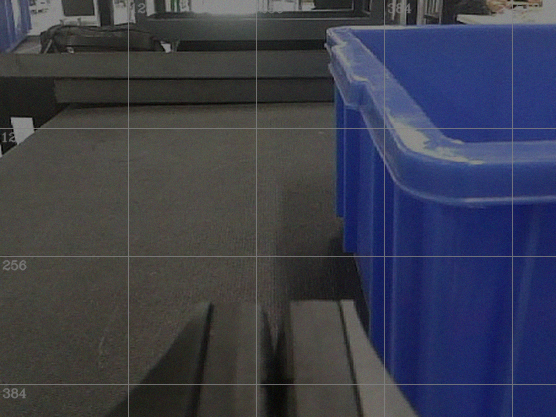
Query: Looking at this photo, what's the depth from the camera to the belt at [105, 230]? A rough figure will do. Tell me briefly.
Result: The camera is 55 centimetres from the belt at [105, 230].
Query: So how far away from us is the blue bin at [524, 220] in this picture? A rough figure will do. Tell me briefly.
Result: Looks like 19 centimetres.
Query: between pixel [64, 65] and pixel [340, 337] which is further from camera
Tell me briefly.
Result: Pixel [64, 65] is further.
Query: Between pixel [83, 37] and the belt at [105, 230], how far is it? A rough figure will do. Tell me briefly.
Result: Estimated: 86 centimetres.
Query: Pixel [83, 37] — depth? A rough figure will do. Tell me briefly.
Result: About 127 centimetres.
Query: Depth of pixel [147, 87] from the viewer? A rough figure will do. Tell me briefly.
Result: 94 centimetres.
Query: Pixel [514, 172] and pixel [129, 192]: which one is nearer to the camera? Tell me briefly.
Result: The closer one is pixel [514, 172].
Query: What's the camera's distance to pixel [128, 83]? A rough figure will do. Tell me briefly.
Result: Roughly 94 centimetres.
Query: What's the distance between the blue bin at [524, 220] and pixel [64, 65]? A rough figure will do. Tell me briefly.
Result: About 85 centimetres apart.
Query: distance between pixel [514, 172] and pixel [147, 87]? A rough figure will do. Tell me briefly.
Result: I'd say 83 centimetres.
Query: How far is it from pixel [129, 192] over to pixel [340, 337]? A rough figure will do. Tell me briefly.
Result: Looks like 56 centimetres.
